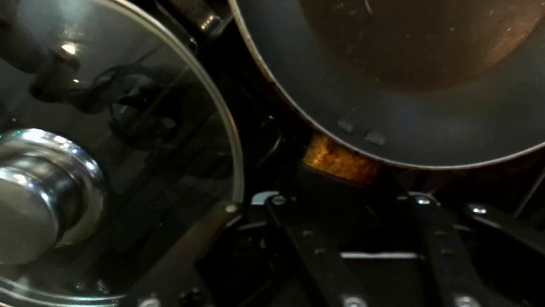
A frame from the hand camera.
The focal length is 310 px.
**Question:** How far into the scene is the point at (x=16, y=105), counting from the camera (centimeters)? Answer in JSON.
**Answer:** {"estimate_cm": 16.6}

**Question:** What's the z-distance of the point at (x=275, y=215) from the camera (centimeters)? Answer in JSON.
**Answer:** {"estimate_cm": 11.5}

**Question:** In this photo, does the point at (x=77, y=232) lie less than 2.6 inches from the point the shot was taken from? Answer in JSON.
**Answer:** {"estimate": false}

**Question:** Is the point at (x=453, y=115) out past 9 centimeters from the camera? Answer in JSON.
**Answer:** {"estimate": true}

